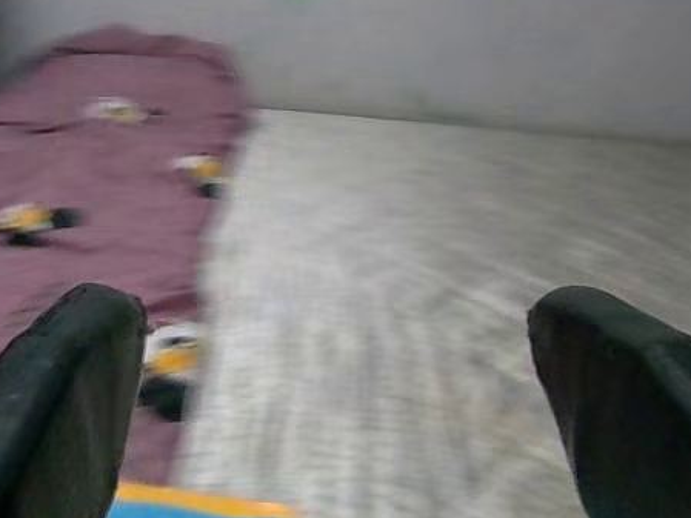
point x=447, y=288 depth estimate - 746 millimeters.
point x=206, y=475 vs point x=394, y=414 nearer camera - Point x=206, y=475.
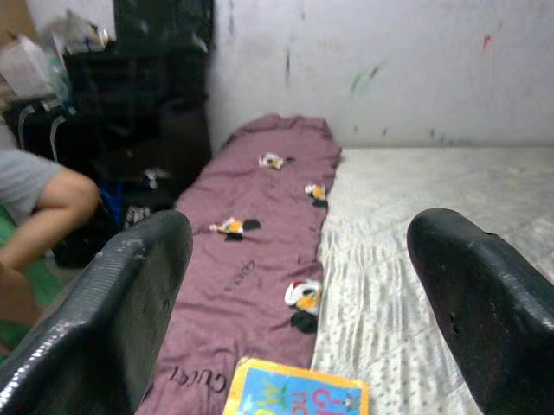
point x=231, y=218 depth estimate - 966 millimeters.
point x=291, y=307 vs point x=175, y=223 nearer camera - Point x=175, y=223.
